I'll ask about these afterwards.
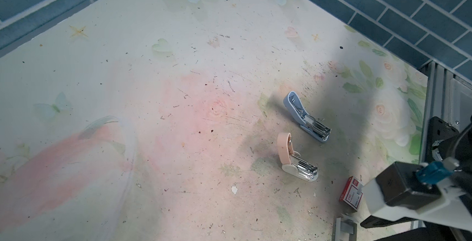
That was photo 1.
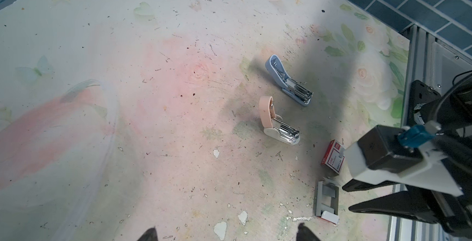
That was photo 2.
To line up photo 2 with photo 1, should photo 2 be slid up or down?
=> down
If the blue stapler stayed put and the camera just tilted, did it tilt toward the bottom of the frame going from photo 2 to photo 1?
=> no
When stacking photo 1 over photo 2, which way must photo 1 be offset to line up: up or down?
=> up
